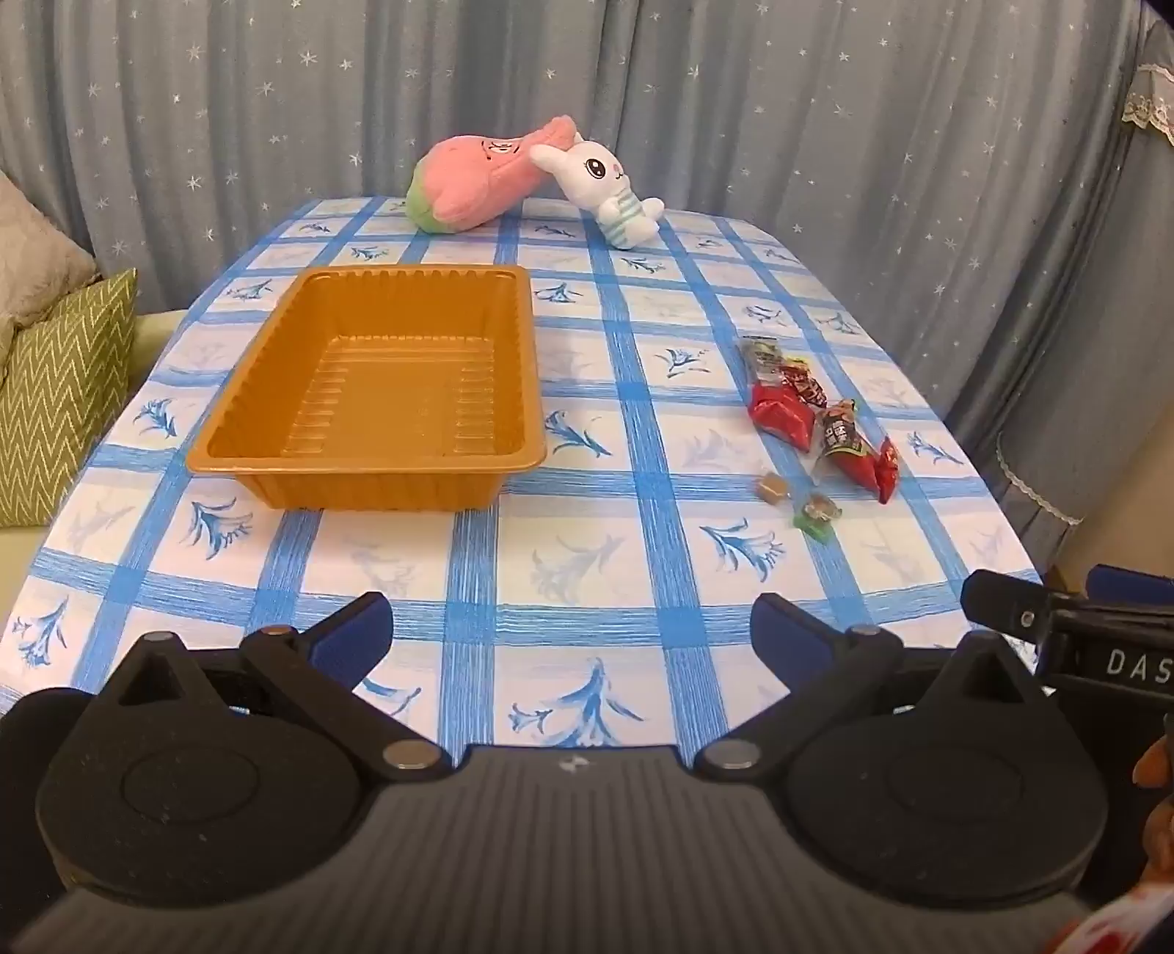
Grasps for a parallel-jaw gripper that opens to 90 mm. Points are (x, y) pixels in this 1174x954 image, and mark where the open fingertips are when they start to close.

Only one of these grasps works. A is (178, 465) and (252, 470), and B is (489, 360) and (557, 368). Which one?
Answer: B

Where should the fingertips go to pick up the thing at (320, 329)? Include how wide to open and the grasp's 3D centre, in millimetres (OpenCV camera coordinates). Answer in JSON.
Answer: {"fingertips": [[484, 354], [563, 369]], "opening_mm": 65, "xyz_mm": [-39, -81, 421]}

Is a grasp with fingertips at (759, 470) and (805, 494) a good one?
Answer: No

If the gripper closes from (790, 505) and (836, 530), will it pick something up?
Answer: Yes

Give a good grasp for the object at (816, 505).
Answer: [[790, 500], [839, 533]]

